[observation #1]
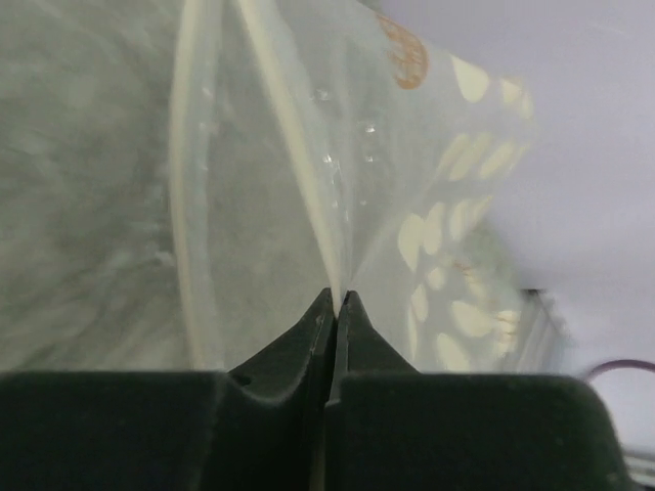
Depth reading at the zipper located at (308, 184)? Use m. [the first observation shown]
0.286m
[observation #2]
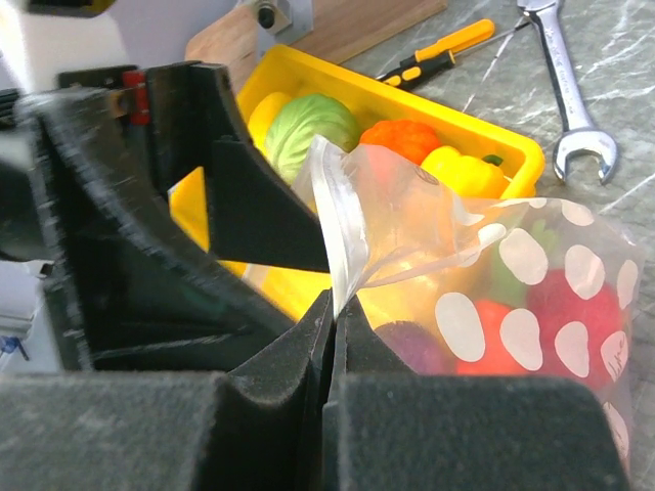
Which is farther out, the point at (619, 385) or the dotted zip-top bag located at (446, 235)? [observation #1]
The point at (619, 385)
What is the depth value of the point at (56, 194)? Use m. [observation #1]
0.197m
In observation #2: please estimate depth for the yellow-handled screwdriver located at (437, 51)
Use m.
0.445m
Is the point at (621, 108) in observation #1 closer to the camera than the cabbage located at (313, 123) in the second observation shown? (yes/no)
Yes
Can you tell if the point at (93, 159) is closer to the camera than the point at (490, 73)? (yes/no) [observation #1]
Yes
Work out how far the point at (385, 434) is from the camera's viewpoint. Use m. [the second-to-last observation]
0.030m
